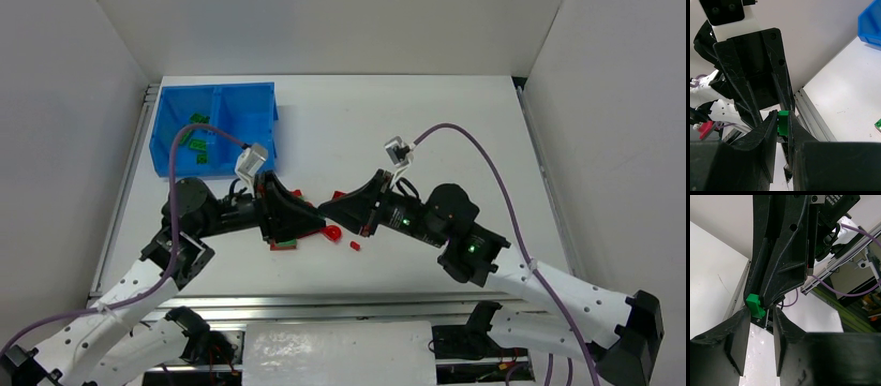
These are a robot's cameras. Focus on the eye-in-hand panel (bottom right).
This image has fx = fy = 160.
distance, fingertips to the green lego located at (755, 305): 0.9 in
